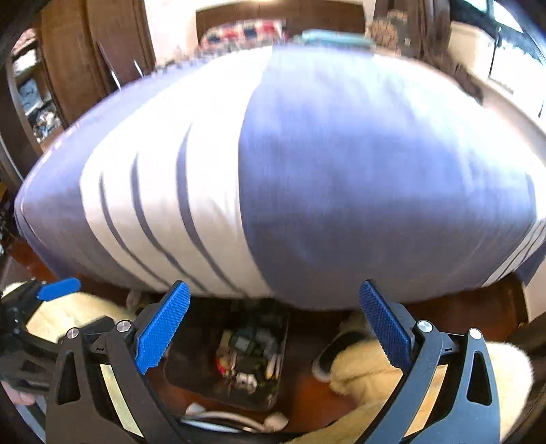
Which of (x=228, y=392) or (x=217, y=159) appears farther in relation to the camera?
(x=228, y=392)

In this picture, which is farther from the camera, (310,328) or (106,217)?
(310,328)

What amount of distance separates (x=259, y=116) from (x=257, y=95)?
5.4 centimetres

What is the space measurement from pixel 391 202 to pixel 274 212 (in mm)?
88

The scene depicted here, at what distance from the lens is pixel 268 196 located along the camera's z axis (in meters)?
0.15

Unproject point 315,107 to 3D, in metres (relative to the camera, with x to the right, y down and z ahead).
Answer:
(0.037, -0.102, 0.160)

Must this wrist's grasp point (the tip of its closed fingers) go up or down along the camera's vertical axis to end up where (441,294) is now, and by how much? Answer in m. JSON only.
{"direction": "down", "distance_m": 0.065}

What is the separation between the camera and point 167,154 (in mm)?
152

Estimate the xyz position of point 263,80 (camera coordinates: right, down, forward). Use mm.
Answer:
(-12, -198, 240)

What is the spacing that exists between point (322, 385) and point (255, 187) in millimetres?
509

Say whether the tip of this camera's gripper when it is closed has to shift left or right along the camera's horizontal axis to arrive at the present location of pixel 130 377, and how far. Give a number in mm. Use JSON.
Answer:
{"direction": "left", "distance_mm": 44}

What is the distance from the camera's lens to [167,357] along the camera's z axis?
1.457ft

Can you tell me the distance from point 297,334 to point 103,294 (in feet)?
2.19

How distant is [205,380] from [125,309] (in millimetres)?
266

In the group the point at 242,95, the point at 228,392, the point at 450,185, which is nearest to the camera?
the point at 450,185

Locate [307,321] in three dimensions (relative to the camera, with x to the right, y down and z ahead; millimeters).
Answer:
(91, 250, 502)

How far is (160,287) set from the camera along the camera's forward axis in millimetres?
286

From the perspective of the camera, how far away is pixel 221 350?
45.1 cm

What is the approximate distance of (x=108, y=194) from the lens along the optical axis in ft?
0.53

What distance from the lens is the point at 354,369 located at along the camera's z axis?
26.5cm

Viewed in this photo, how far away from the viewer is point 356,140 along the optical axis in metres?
0.14

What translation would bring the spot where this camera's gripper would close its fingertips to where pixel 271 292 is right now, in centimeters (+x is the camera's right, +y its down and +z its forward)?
(-0.2, 5.4, 14.2)

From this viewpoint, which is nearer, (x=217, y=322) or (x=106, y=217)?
(x=106, y=217)

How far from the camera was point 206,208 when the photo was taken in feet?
0.50

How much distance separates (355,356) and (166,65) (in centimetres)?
226.9

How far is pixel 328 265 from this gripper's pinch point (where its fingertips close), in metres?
0.07

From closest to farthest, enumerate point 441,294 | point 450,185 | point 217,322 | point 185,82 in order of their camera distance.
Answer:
point 450,185 → point 441,294 → point 185,82 → point 217,322
